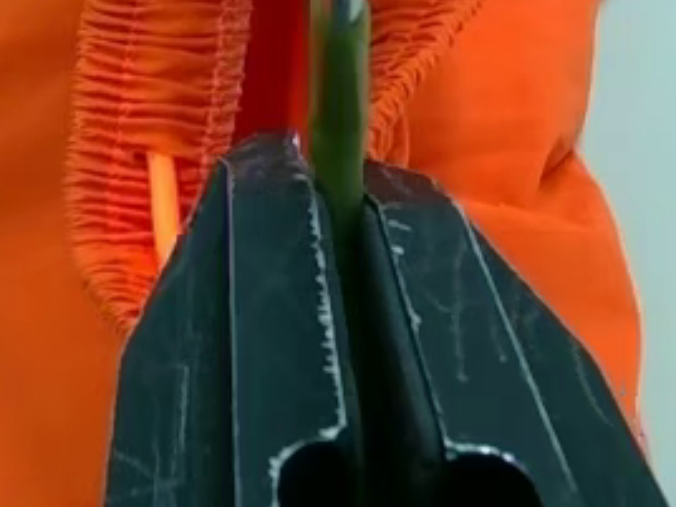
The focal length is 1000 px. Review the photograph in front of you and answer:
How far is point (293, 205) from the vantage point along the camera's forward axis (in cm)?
7.6

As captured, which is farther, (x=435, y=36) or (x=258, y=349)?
(x=435, y=36)

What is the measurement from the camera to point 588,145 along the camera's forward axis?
0.267 meters

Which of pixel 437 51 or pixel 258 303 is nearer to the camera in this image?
pixel 258 303

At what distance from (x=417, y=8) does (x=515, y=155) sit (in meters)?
0.094

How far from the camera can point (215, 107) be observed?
5.39 inches

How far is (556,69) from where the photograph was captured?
24.8 cm

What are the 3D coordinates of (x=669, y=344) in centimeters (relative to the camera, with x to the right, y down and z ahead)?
(7.9, 2.1, 25.2)

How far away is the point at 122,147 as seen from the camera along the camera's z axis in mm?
139

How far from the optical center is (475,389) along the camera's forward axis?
0.065m

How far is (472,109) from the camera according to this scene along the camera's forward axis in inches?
9.25

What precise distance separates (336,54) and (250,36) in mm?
56

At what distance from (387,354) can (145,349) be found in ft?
0.053

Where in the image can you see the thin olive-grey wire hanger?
(339, 51)

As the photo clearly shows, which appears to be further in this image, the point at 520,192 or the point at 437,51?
the point at 520,192

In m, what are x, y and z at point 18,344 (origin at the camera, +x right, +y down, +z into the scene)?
(-0.068, 0.019, 0.212)

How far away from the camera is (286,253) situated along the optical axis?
7.2 cm

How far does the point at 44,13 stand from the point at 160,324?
18.3 centimetres
